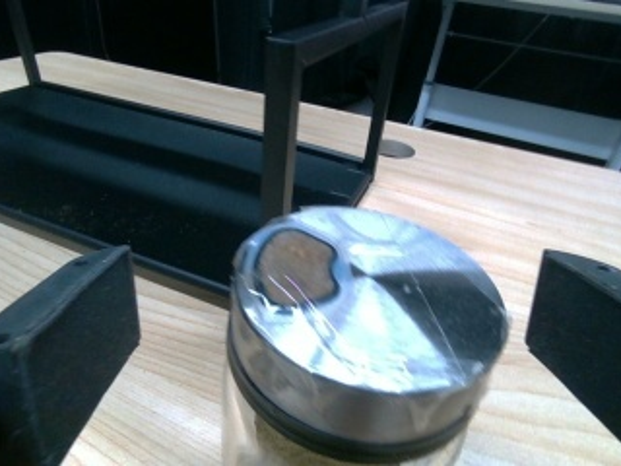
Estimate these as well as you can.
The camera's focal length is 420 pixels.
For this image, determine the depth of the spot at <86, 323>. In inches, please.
Around 2.9 in.

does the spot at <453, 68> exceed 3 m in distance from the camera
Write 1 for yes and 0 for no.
0

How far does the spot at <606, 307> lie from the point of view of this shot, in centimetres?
The spot at <606, 307> sits about 7.7 cm away.

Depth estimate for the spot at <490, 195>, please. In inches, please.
Looks like 16.1 in.

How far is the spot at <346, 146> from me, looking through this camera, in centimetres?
Approximately 47.3 cm.

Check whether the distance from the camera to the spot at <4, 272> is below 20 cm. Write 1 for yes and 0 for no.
0

